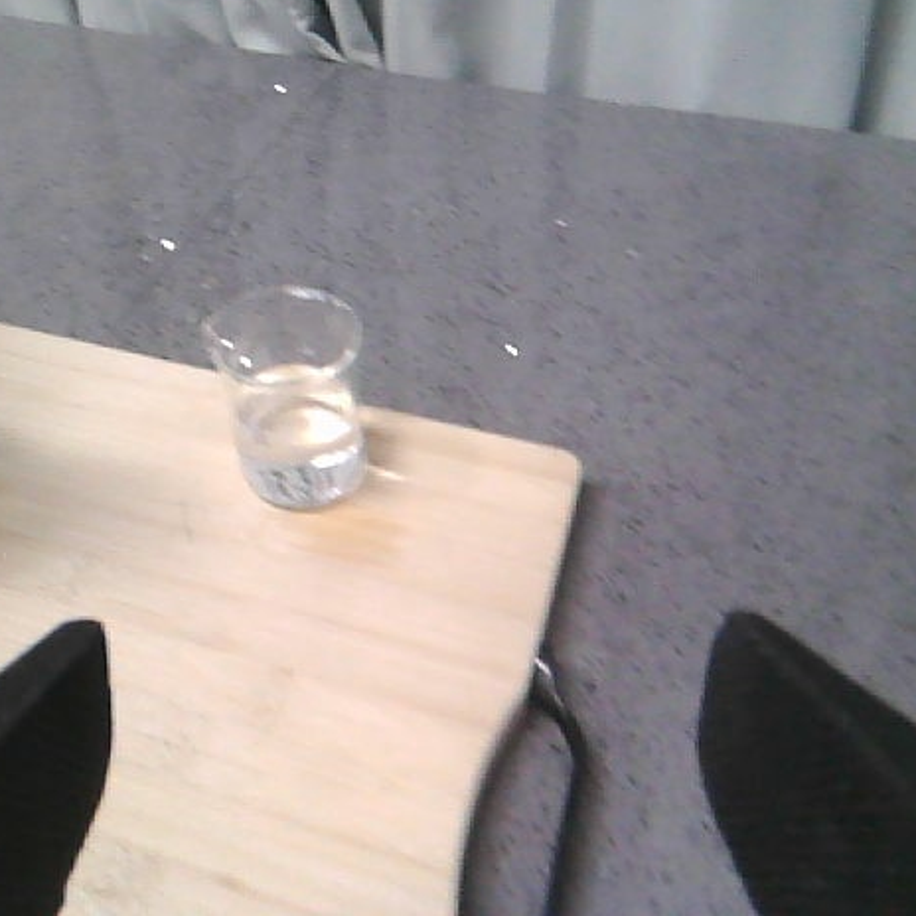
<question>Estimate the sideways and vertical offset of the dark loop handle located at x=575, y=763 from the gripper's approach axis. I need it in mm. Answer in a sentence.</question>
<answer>The in-plane displacement from the gripper axis to the dark loop handle located at x=575, y=763 amounts to 44 mm right and 115 mm down.</answer>
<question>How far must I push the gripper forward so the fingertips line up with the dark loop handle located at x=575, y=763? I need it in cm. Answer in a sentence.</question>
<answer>The forward distance from the fingertips along the approach axis to the dark loop handle located at x=575, y=763 is 12.3 cm.</answer>
